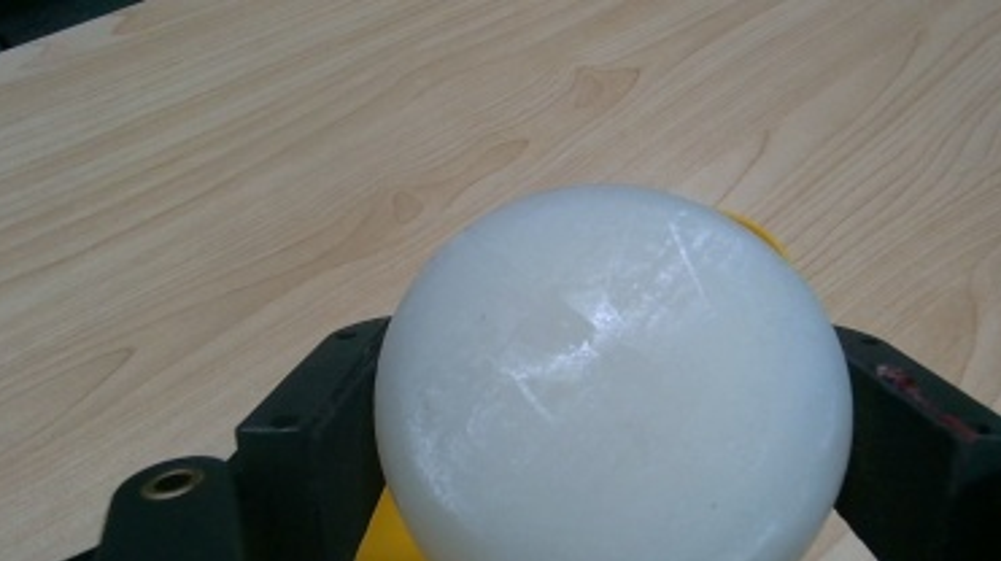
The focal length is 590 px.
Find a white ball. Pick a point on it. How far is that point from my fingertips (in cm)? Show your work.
Where the fingertips would meet: at (589, 362), depth ≈ 11.4 cm
White ball: at (613, 384), depth ≈ 7.1 cm
Ahead = object depth − fingertip depth = 7.1 − 11.4 = -4.3 cm
Right of the fingertips ≈ -0.1 cm
Down from the fingertips ≈ 0.0 cm
Total distance = √(ahead² + right² + down²) = √((-4.3)² + (-0.1)² + 0.0²) = 4.3 cm
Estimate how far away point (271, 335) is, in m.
0.198
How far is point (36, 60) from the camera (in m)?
0.254
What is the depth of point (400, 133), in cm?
24.2
